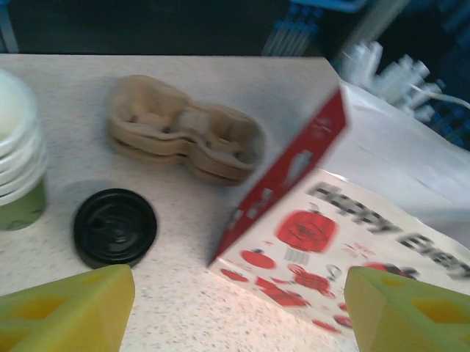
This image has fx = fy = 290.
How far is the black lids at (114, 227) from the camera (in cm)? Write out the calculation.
Physical size ≈ 8.7 cm
Opposite edges: (73, 230), (157, 225)
Size in the image = √((157 − 73)² + (230 − 225)²) = 84 px
Depth = focal length × physical size ÷ size in the image = 290 × 8.7 ÷ 84 = 30.0 cm
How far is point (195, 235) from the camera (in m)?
0.401
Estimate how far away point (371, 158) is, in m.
0.283
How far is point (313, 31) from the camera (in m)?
0.699
